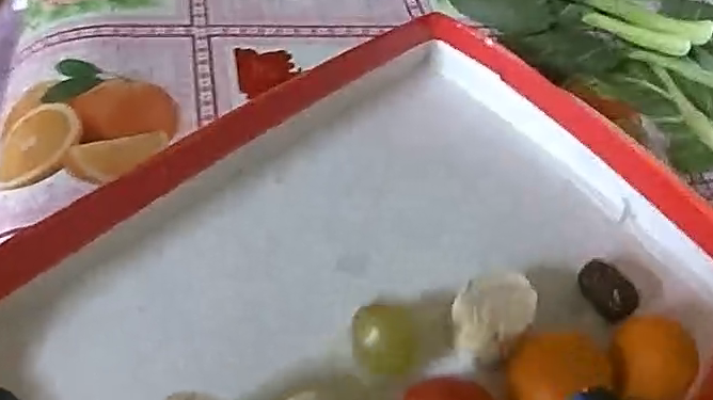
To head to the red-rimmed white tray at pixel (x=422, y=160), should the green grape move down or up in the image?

up

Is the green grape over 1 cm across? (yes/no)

yes

